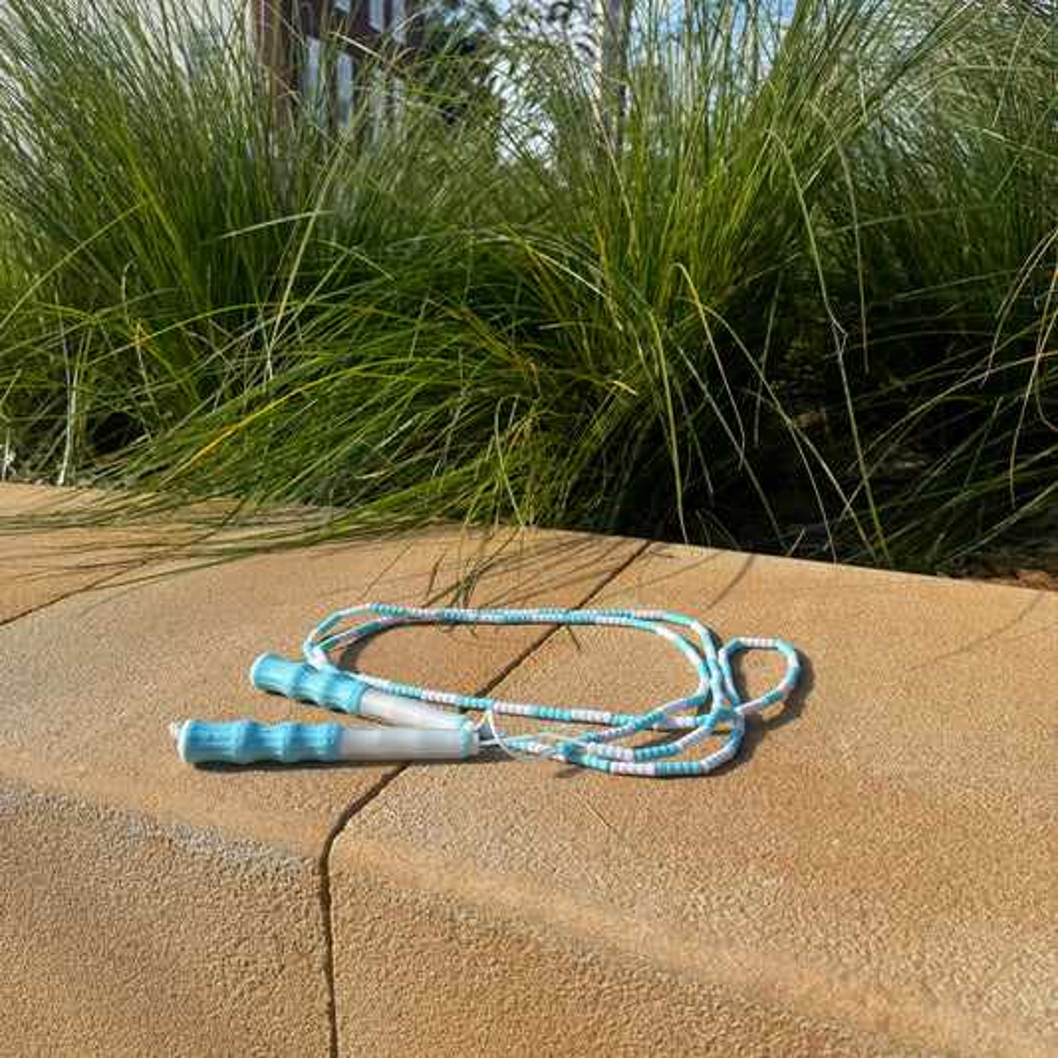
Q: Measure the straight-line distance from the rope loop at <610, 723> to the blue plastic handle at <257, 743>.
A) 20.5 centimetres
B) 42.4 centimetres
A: A) 20.5 centimetres
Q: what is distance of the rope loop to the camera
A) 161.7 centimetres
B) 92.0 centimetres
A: B) 92.0 centimetres
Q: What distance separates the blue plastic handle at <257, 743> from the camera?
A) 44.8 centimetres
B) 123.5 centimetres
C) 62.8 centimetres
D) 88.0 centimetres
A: D) 88.0 centimetres
